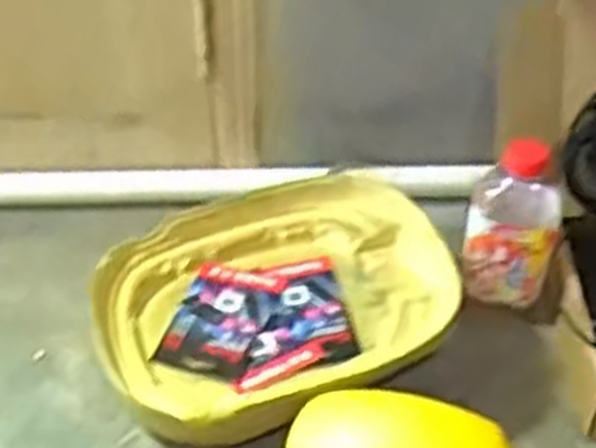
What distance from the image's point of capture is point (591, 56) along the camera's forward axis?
1129 mm

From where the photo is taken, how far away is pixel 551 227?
1.074 metres

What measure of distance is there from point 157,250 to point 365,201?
241 millimetres

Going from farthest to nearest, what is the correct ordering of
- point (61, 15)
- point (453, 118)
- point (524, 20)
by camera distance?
point (61, 15) → point (453, 118) → point (524, 20)

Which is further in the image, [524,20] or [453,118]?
[453,118]

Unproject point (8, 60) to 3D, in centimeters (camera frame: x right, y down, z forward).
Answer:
(-39.3, -22.0, 136.1)

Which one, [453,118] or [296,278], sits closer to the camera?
[296,278]

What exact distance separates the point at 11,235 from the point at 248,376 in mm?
378

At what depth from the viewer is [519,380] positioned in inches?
43.96

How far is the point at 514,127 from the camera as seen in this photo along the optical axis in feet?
3.766

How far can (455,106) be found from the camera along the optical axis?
123.5cm

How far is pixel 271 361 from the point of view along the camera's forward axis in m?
1.020

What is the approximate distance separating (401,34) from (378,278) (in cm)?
29.0

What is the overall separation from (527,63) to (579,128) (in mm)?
92

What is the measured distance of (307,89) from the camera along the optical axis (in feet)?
3.883

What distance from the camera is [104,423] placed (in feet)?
3.371

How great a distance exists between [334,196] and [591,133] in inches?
11.37

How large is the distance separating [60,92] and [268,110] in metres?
0.390

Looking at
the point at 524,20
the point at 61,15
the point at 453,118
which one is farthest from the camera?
the point at 61,15

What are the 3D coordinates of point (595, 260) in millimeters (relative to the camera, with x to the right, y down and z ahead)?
(403, 51, 1362)

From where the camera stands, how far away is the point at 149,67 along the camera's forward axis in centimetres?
118.6

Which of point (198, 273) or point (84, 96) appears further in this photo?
point (84, 96)

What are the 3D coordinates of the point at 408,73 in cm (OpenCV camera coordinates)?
(13.1, -17.7, 120.3)
